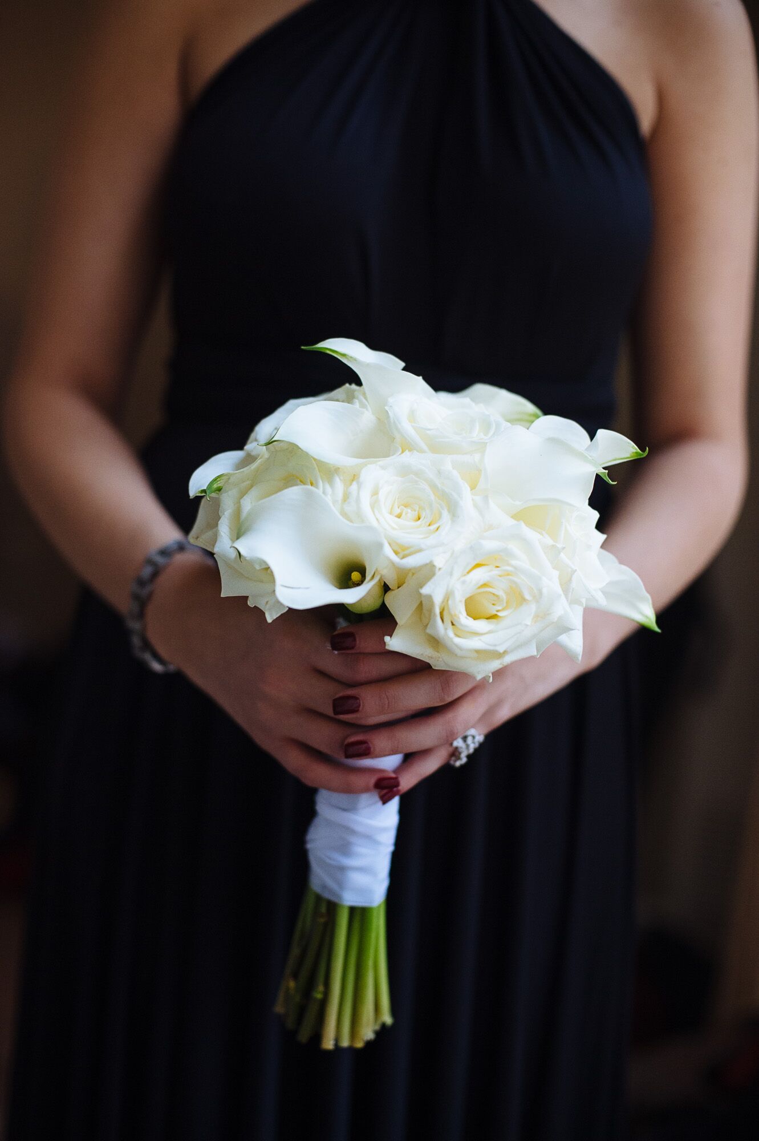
| est. distance the spot at (193, 606) to the white rose located at (483, 605) | 219 millimetres. |
| the white rose located at (483, 605)/the beaded bracelet located at (142, 600) closer to camera | The white rose. |
| closer one (the white ribbon wrap located at (353, 841), the white bouquet located at (423, 560)) | The white bouquet. |
| the white bouquet located at (423, 560) distance from the beaded bracelet located at (142, 600) | 269 millimetres. |
| more distant of the spot at (570, 804) / the spot at (193, 606) | The spot at (570, 804). |
| the spot at (168, 741) distance to camera | 889 millimetres. |
| est. distance the white ribbon wrap located at (353, 841) to the spot at (570, 804) | 239 millimetres. |
